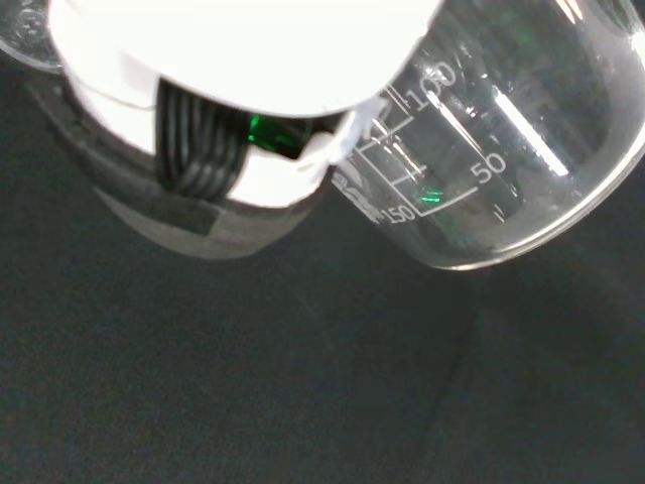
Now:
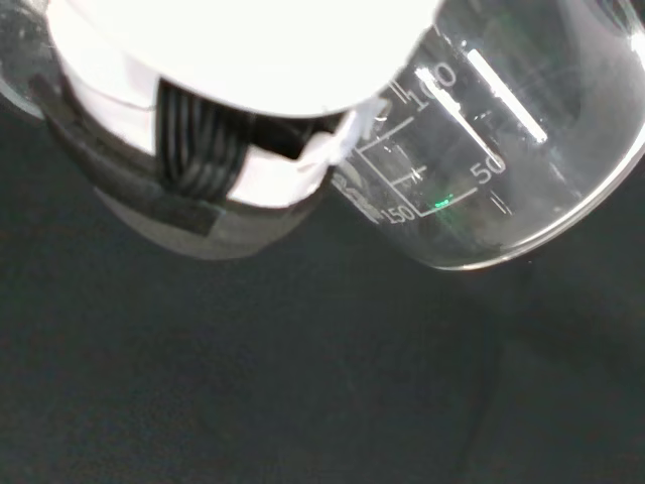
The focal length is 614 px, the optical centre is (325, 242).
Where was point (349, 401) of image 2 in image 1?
[324, 371]
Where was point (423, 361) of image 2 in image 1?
[398, 333]
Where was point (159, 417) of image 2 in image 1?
[138, 384]
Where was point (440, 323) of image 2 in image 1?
[416, 297]
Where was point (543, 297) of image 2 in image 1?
[516, 275]
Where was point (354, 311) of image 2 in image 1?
[334, 283]
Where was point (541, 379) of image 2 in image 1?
[508, 353]
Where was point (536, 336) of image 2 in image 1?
[506, 311]
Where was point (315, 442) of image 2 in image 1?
[290, 409]
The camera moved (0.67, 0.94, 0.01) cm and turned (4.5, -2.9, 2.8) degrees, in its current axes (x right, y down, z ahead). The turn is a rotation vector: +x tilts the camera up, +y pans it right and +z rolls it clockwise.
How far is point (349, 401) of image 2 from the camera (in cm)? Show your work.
Same point in image 1: (324, 371)
Lens distortion: small
Corrected for the turn = (324, 371) rotated by (-4.5, 2.9, -2.8) degrees = (363, 422)
Disparity in y = 422 − 401 = 21 px
Pixels from centre = 422 − 242 = 180 px
Depth = (focal length × move down − pixels from centre × move ahead) ÷ disparity = (614 × 0.94 − 180 × 0.01) ÷ 21 = (577.16 − 1.8) ÷ 21 = 575.36 ÷ 21 = 27.4 cm
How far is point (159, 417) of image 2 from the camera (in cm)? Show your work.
Same point in image 1: (138, 384)
Lens distortion: small
Corrected for the turn = (138, 384) rotated by (-4.5, 2.9, -2.8) degrees = (176, 442)
Disparity in y = 442 − 417 = 25 px
Pixels from centre = 442 − 242 = 200 px
Depth = (focal length × move down − pixels from centre × move ahead) ÷ disparity = (614 × 0.94 − 200 × 0.01) ÷ 25 = (577.16 − 2) ÷ 25 = 575.16 ÷ 25 = 23.0 cm
